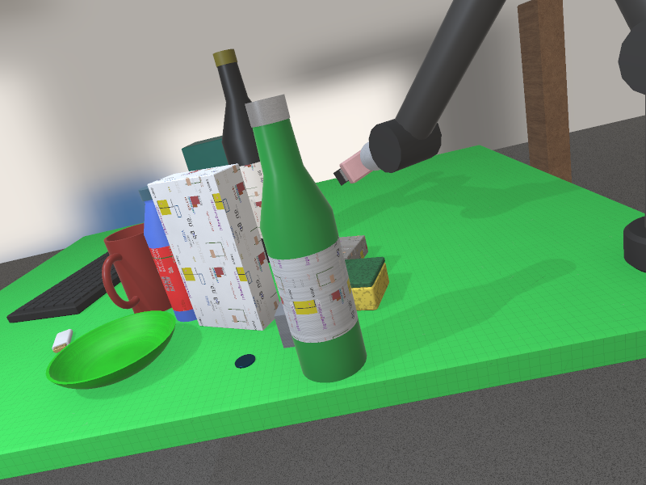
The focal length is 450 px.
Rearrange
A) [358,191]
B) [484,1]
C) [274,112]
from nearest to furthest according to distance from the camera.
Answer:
[274,112] < [484,1] < [358,191]

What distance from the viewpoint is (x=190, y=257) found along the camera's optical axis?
0.495m

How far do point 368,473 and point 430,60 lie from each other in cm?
124.2

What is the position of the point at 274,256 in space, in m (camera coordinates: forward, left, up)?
(0.351, 0.037, -0.011)

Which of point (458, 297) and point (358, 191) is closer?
point (458, 297)

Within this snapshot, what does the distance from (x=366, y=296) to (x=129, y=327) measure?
0.287 meters

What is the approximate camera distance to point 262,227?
0.351 meters

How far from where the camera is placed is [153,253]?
0.531 m

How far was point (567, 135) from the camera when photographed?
178.5cm

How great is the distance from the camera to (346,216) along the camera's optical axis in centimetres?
81.7

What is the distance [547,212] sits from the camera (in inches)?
24.12

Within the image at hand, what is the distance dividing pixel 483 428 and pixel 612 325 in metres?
1.203

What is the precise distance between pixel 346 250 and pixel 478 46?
277 millimetres

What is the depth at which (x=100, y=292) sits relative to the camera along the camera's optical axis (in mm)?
714

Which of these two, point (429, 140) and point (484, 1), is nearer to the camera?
point (484, 1)

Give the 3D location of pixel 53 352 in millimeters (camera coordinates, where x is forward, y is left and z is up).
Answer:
(563, 335, -137)

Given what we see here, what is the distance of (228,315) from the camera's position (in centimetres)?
50.5

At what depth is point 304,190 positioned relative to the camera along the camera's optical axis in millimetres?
338

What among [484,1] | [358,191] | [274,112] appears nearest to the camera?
[274,112]

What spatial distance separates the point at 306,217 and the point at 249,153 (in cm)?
32.2

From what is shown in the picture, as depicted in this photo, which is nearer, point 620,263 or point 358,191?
point 620,263

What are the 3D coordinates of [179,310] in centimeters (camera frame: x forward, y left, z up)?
(55.3, 17.5, -8.3)

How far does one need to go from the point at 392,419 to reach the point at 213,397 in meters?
1.283
